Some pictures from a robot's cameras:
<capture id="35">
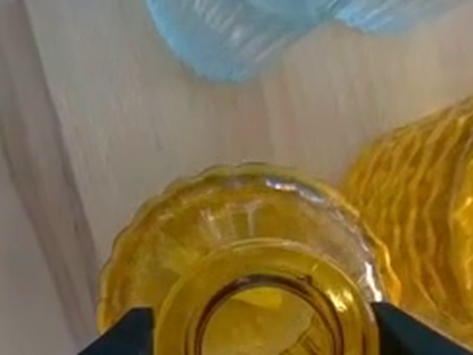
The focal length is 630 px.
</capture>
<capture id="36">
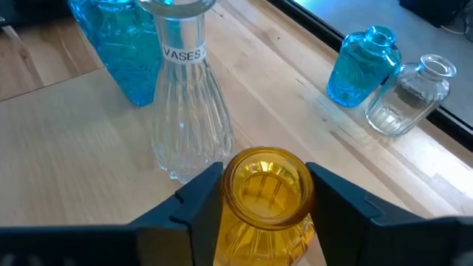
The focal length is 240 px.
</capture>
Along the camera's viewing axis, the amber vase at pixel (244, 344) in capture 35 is 10.3 cm out.
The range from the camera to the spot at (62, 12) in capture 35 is 18.9 cm.
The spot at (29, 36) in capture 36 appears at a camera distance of 34.8 cm.
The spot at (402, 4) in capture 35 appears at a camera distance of 20.2 cm.
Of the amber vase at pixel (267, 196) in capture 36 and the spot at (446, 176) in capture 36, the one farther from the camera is the spot at (446, 176) in capture 36.
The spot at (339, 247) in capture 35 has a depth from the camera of 11.4 cm.
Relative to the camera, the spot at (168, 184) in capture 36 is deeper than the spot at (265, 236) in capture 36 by 10.6 cm.
